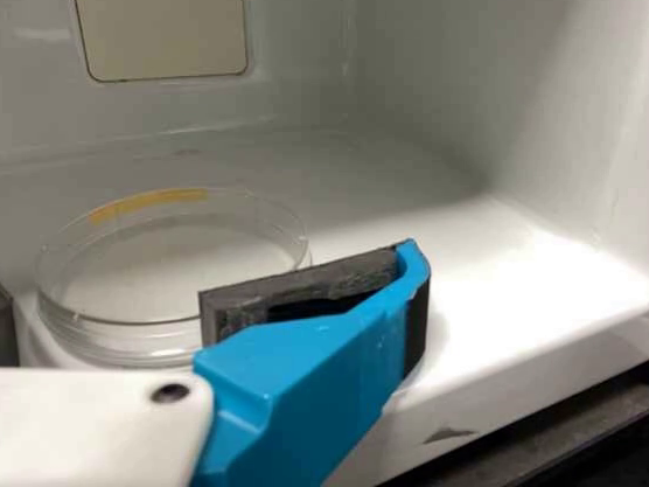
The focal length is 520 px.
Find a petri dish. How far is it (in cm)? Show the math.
Location: (123, 273)
Opposite edges: (65, 347), (249, 192)
Span in the image = √((249 - 65)² + (347 - 192)²) = 241 px
Physical span ≈ 9.6 cm
Distance = focal length · physical span / span in the image = 520 · 9.6 / 241 = 20.7 cm
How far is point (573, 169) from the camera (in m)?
0.219
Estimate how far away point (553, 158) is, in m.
0.227
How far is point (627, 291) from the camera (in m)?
0.199
